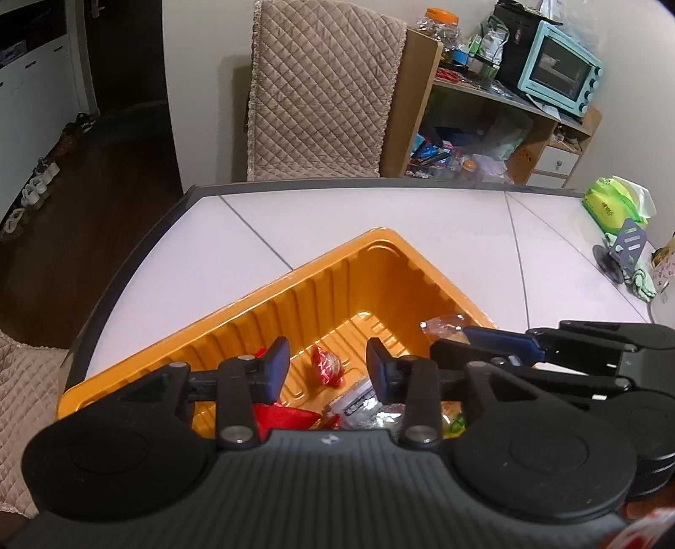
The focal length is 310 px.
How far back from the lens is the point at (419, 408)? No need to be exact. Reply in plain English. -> The camera's distance to the point at (419, 408) comes out to 7 centimeters.
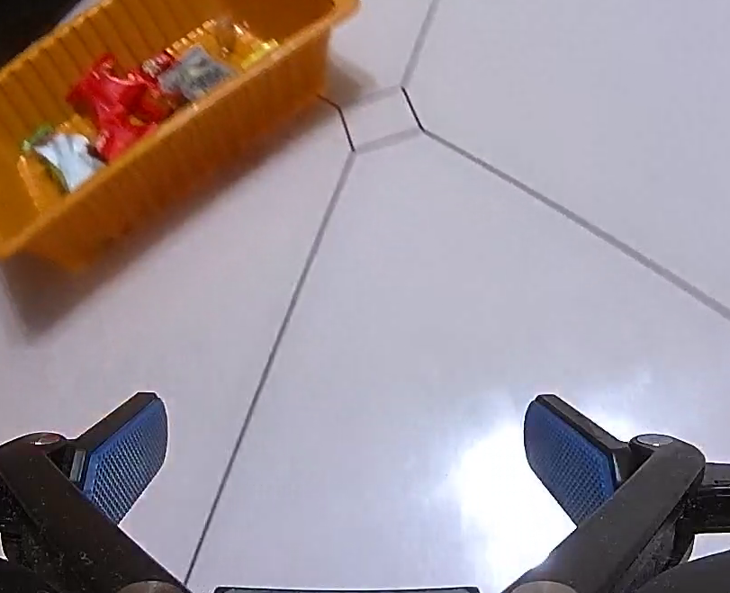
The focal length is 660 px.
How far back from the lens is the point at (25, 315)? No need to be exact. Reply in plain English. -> The camera's distance to the point at (25, 315) comes out to 40 centimeters.
